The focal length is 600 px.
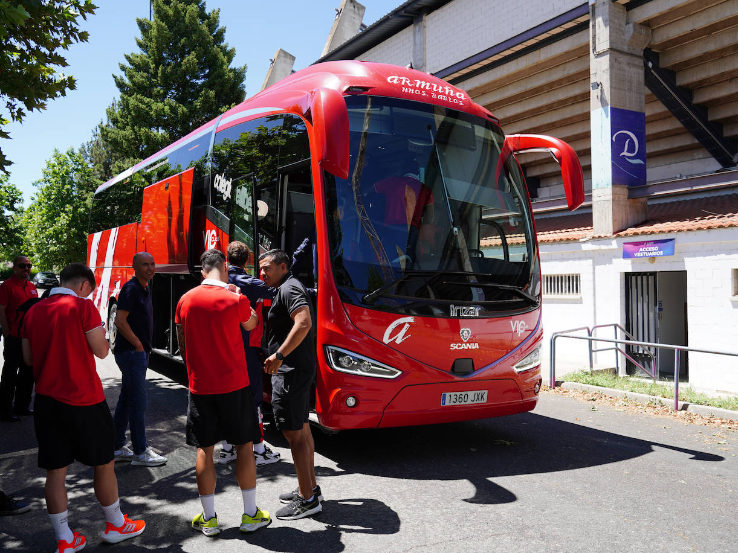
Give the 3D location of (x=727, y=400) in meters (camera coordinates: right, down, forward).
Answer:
(5.06, 1.76, 8.54)

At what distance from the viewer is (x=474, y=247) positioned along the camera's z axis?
5.59 meters

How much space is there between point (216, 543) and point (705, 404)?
6.90m

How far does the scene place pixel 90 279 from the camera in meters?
3.88

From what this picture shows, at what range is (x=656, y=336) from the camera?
44.4 feet

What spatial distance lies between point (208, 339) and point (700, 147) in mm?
16891

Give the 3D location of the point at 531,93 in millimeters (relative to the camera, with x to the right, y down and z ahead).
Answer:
(4987, -5633, 18431)

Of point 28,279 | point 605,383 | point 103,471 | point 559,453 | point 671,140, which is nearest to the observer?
point 103,471

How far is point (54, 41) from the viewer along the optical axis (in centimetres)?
706

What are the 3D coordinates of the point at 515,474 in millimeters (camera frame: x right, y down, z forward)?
(1252, 1701, 5139)

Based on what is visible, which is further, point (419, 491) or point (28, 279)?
point (28, 279)

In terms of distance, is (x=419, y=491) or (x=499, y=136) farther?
(x=499, y=136)

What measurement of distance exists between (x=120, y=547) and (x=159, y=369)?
6982 millimetres

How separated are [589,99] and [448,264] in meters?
14.3

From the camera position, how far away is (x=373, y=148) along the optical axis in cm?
541

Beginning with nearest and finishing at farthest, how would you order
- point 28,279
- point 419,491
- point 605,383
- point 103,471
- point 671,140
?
1. point 103,471
2. point 419,491
3. point 28,279
4. point 605,383
5. point 671,140

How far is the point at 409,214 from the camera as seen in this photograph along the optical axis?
17.5 feet

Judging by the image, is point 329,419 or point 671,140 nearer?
point 329,419

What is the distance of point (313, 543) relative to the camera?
3761 millimetres

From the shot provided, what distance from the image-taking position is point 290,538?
382 centimetres

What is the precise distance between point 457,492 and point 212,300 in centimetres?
246

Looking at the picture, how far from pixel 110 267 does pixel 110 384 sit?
339 cm

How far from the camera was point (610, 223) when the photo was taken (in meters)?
13.8
